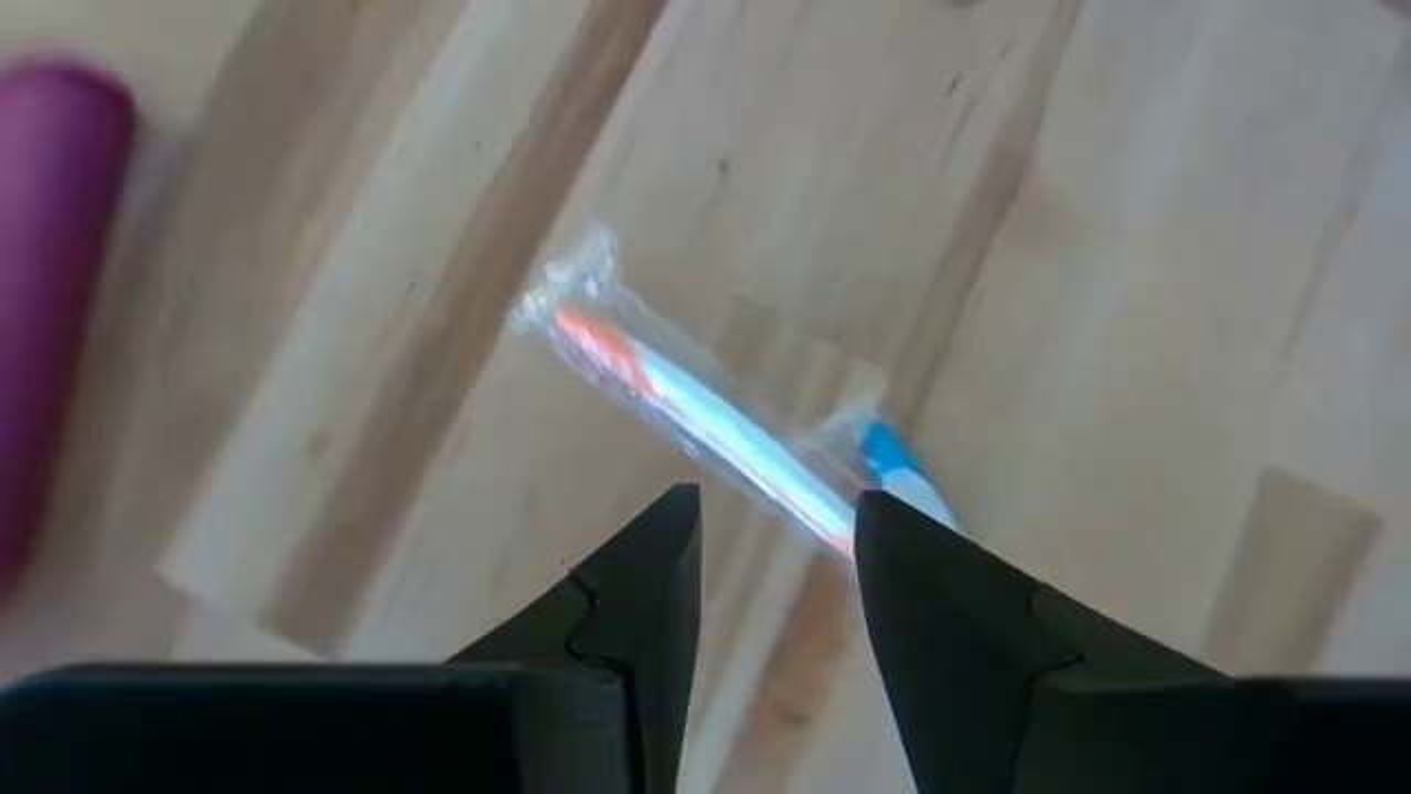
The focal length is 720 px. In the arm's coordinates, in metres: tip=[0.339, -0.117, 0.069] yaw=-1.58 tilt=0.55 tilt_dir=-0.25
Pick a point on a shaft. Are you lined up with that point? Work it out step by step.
Shaft: at (770, 477)
Spot straight below the gripper: (718, 530)
Gap right in the picture ~ 0.012 m
Gap up in the picture ~ 0.012 m
Picture right, in the arm's axes = (cos(yaw), sin(yaw)) = (cos(-1.58), sin(-1.58)) = (-0.009, -1.000)
Picture up, in the arm's axes = (-sin(yaw), cos(yaw)) = (1.000, -0.009)
Move = gap right * picture right + gap up * picture up = 0.012 * (-0.009, -1.000) + 0.012 * (1.000, -0.009) = (0.012, -0.012) m
Goal = tip + move = (0.339, -0.117) + (0.012, -0.012) = (0.351, -0.129) m
Length of the move = sqrt(0.012**2 + (-0.012)**2) = 0.017 m
Lined up (within 0.02 m)? 0.017 < 0.02, so yes
